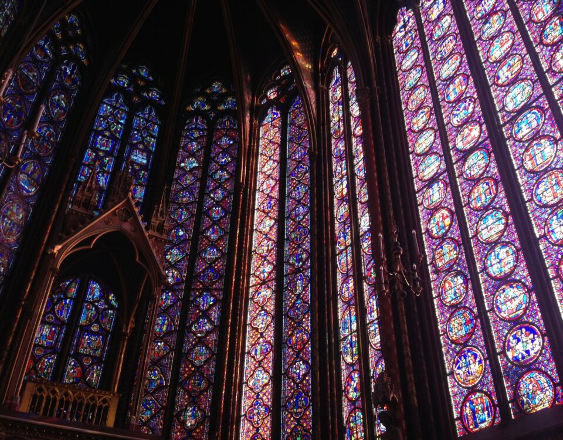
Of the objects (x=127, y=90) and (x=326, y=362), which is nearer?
(x=326, y=362)

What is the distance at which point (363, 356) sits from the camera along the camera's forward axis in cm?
969

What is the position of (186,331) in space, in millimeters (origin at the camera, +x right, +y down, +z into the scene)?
(-2046, 2386, 12633)

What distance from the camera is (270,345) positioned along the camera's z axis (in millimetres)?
11867

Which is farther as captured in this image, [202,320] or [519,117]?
[202,320]

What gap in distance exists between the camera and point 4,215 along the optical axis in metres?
11.6

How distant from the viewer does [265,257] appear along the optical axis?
520 inches

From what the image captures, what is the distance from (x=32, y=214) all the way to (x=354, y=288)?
6.80 meters

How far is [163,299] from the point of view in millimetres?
13117

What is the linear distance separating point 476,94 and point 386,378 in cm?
470

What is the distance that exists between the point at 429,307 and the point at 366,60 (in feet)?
18.7

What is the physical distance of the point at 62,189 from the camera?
12648mm

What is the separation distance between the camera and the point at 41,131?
43.3ft

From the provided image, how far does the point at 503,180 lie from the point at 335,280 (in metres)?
4.11

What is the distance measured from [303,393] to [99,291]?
4.92m

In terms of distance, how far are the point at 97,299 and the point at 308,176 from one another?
538 cm

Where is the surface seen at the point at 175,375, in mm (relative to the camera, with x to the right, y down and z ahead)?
(-2175, 3169, 12023)

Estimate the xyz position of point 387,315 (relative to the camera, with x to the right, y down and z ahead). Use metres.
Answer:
(1.57, 1.42, 8.75)

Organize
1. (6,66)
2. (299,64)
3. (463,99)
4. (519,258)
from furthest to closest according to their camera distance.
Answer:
(299,64), (6,66), (463,99), (519,258)

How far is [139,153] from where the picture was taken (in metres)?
15.0

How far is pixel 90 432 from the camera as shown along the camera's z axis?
8906 mm

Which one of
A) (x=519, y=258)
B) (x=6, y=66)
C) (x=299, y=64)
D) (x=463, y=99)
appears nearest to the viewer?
(x=519, y=258)

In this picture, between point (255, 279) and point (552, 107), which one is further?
point (255, 279)
